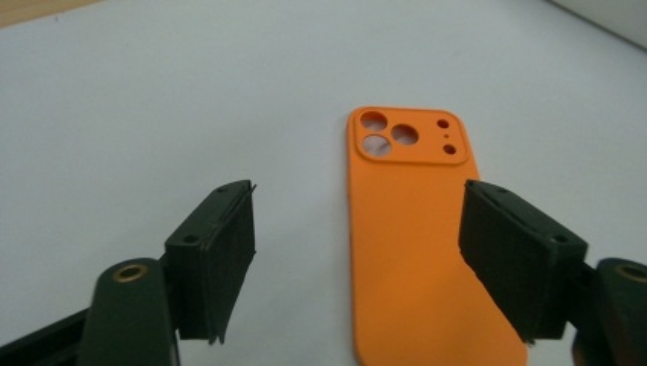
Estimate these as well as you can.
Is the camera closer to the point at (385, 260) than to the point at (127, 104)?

yes

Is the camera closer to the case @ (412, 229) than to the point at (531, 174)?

yes

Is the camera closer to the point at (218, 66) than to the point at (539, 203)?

no

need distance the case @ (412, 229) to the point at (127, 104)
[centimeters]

roughly 19.7 centimeters

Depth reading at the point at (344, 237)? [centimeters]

roughly 17.6 centimeters

